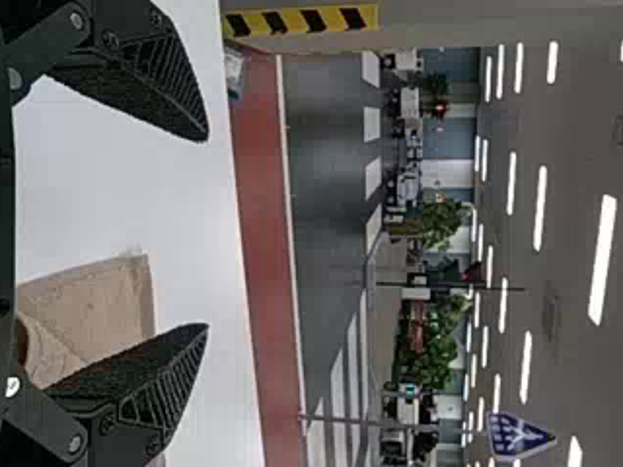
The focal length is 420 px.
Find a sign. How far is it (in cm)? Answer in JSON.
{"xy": [518, 438], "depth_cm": 313.5}
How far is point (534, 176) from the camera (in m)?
6.78
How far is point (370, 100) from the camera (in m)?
7.19
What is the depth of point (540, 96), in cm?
652.7
